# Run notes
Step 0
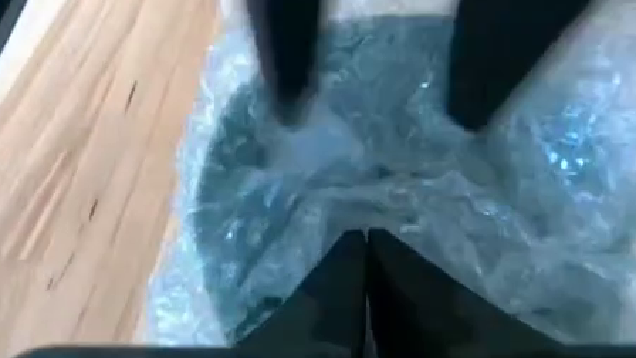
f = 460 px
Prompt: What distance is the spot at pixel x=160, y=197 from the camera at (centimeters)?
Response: Relative to the camera, the spot at pixel x=160, y=197 sits at a depth of 19.4cm.

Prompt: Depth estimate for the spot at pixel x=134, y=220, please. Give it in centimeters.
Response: The range from the camera to the spot at pixel x=134, y=220 is 19.0cm.

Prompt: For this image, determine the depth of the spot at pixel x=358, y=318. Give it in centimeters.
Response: The distance from the camera to the spot at pixel x=358, y=318 comes out to 6.6cm.

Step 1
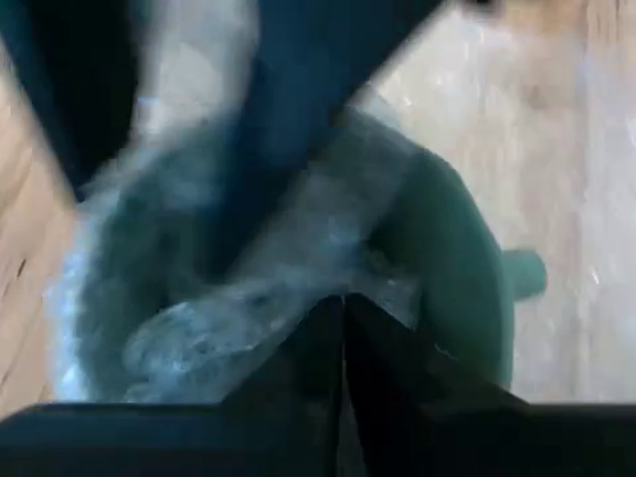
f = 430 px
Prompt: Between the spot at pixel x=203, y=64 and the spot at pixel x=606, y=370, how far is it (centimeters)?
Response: The real-world distance between the spot at pixel x=606, y=370 and the spot at pixel x=203, y=64 is approximately 23.3cm.

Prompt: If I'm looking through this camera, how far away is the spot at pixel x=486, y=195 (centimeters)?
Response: Seen from the camera, the spot at pixel x=486, y=195 lies at a depth of 21.2cm.

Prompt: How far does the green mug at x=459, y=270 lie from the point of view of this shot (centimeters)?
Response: Measured from the camera, the green mug at x=459, y=270 is 11.1cm away.

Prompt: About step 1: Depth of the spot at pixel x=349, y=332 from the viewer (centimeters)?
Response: Along the camera's viewing axis, the spot at pixel x=349, y=332 is 8.6cm out.

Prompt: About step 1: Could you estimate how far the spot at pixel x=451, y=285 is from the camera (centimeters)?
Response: Measured from the camera, the spot at pixel x=451, y=285 is 11.1cm away.

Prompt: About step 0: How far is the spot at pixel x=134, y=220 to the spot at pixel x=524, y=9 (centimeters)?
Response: The Euclidean distance from the spot at pixel x=134, y=220 to the spot at pixel x=524, y=9 measures 16.7cm.

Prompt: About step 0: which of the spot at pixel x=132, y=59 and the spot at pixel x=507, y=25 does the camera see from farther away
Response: As for the spot at pixel x=132, y=59 and the spot at pixel x=507, y=25, the farther away is the spot at pixel x=132, y=59.

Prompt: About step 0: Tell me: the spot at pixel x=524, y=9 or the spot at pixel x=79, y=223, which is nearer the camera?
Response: Looking at the spot at pixel x=524, y=9 and the spot at pixel x=79, y=223, the camera sits closer to the spot at pixel x=524, y=9.

